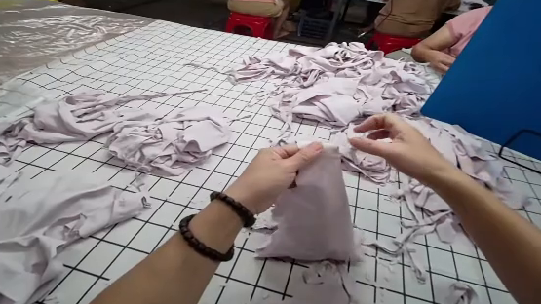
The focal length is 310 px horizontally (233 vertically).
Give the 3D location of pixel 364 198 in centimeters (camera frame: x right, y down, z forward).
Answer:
(17.0, 10.8, 58.7)

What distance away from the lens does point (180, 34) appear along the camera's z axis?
1.066 m

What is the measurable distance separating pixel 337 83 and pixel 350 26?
9.691 feet

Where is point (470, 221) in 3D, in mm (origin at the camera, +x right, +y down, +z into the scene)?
(204, 91, 335)

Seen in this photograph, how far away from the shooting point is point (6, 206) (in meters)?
0.494

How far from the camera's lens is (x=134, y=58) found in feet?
2.961

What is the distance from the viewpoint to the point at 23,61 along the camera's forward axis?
827 millimetres

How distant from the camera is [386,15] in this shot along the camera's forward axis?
74.92 inches

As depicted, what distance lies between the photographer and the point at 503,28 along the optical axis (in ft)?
1.747

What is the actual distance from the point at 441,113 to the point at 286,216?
57.8 centimetres

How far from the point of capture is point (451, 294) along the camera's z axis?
1.551ft

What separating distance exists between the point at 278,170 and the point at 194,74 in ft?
2.182

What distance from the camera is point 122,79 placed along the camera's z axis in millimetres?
811

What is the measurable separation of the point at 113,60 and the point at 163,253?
83.0 cm

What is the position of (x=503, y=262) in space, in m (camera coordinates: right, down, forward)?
(0.220, 0.135, 0.320)

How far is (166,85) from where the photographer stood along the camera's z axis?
80.9 cm
